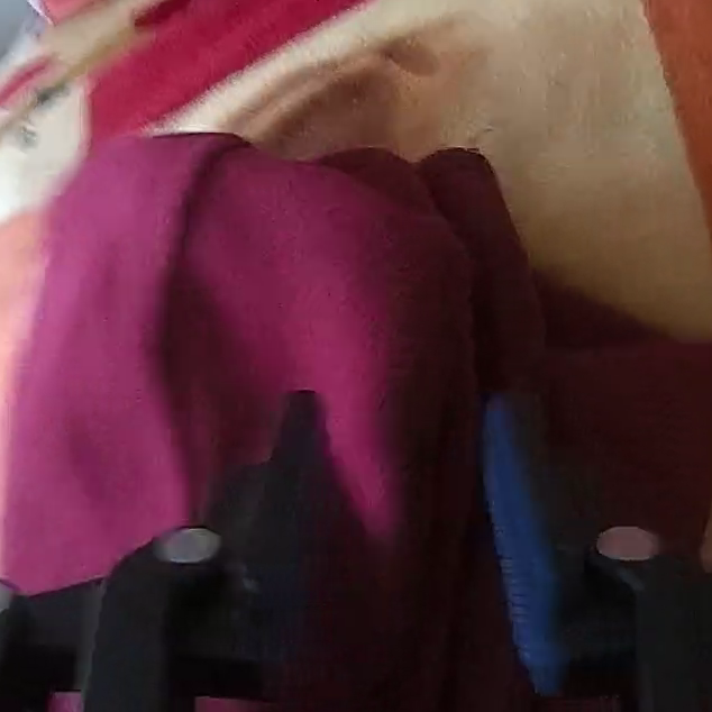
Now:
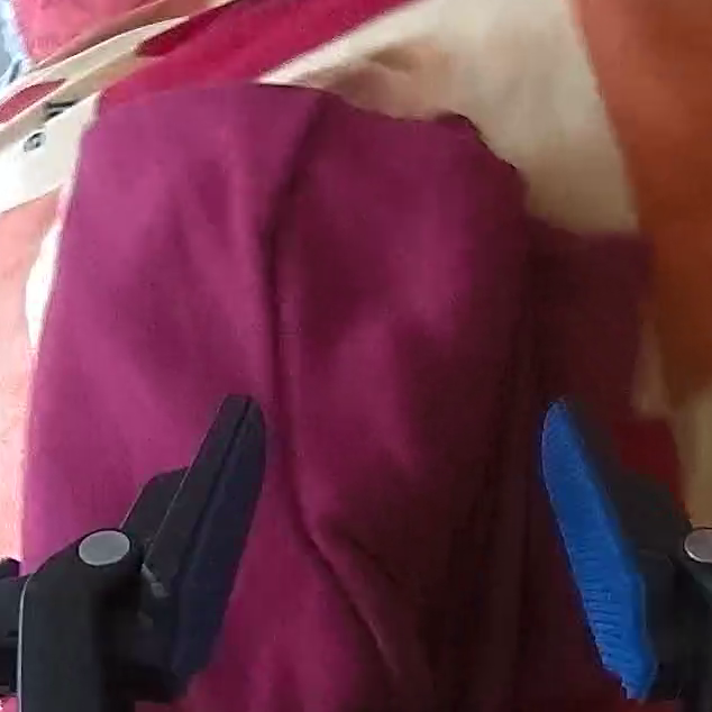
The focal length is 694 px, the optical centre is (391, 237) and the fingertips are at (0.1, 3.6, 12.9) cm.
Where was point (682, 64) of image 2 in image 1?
out of view
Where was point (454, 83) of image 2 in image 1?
[481, 94]
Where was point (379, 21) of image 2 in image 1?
out of view
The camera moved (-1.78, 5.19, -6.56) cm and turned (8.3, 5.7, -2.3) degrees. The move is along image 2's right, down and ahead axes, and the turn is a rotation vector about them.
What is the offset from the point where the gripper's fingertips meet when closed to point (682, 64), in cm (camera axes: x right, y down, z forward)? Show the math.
Match in image 1: out of view, so can't triangulate
Depth by eye ≈ 25.3 cm
Right of the camera ≈ 11.6 cm
Down from the camera ≈ -6.9 cm
From the fingertips = (right, down, depth) - fingertips = (11.6, -6.9, 25.3) - (0.1, 3.6, 12.9) = (11.5, -10.5, 12.4) cm
Between the fingers? no
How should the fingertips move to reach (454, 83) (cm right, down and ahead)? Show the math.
Match in image 1: (481, 94)
Lens distortion: small
Without the rotation = (481, 94) rotated by (-8.3, -5.7, 2.3) degrees = (414, 199)
Parallax in y = 199 - 83 = 116 px
Pixels from centre = 199 - 237 = -38 px
Depth = (focal length × move down - pixels from centre × move ahead) / parallax = (694 × 5.19 - (-38) × (-6.56)) / 116 = (3601.86 - 249.28) / 116 = 3352.58 / 116 = 28.9 cm
Right of the camera = (x - centre x) × depth / focal length = (454 - 391) × 28.9 / 694 = 2.6 cm
Down from the camera = (y - centre y) × depth / focal length = (83 - 237) × 28.9 / 694 = -6.4 cm
From the fingertips = (right, down, depth) - fingertips = (2.6, -6.4, 28.9) - (0.1, 3.6, 12.9) = (2.5, -10.0, 16.0) cm
Between the fingers? no
